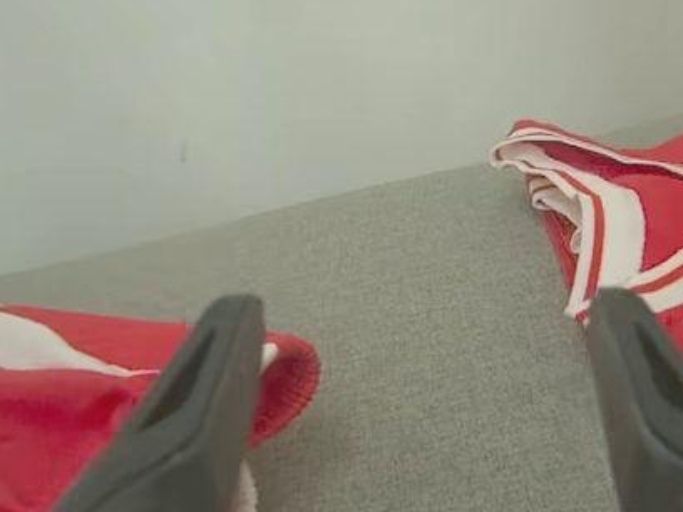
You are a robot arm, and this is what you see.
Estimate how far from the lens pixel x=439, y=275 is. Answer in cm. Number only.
34.5
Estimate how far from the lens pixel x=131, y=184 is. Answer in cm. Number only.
64.2
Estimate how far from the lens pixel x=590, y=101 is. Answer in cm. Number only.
60.1
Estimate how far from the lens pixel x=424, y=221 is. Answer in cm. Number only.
39.9
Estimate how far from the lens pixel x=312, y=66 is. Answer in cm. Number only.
60.1
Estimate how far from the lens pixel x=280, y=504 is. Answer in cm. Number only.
25.1
